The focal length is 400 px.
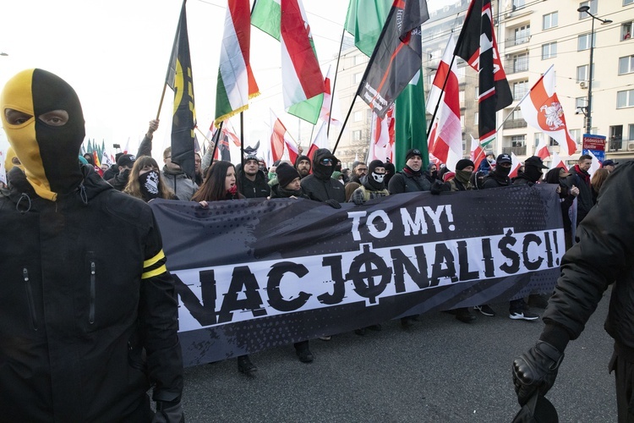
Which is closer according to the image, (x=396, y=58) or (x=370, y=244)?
(x=370, y=244)

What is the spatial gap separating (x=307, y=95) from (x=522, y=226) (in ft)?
11.0

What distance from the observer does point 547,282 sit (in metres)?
5.12

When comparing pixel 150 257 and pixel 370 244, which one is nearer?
pixel 150 257

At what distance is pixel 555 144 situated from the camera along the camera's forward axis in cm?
3762

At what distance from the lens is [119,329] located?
1.40 metres

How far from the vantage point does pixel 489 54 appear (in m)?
6.17

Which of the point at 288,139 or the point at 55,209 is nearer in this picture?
the point at 55,209

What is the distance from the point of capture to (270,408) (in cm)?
305

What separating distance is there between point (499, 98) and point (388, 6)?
2.29m

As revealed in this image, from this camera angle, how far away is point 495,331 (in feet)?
14.7

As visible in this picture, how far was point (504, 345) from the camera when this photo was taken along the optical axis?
161 inches

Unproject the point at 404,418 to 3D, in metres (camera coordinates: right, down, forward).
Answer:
(0.62, 1.47, 2.88)

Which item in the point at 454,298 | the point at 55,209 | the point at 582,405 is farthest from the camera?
the point at 454,298

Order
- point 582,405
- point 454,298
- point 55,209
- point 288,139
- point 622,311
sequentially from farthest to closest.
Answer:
1. point 288,139
2. point 454,298
3. point 582,405
4. point 622,311
5. point 55,209

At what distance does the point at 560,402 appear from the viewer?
308 cm

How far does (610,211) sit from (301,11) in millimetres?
5025

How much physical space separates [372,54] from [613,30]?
4021 cm

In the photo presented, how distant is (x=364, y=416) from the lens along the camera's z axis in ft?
9.53

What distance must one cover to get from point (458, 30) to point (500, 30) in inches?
177

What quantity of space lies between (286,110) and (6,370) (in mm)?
5133

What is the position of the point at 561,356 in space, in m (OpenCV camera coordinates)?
(0.97, 0.57, 1.60)

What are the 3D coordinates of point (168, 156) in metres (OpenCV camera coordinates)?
(-2.21, -0.81, 6.02)
